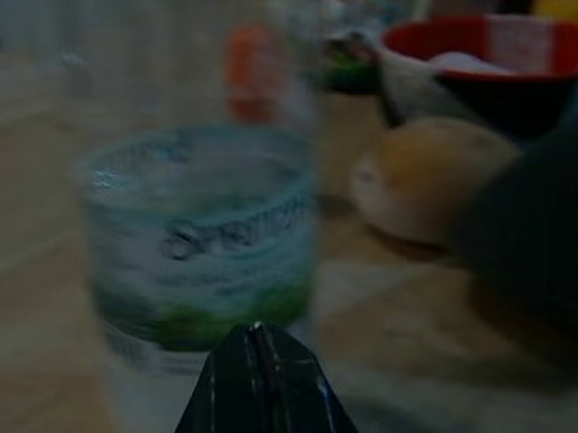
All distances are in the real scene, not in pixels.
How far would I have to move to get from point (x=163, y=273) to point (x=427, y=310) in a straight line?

0.146 meters.

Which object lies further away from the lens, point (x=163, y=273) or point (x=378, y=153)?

Point (x=378, y=153).

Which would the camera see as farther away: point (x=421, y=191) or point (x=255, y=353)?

Point (x=421, y=191).

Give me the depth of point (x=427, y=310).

0.263 meters.

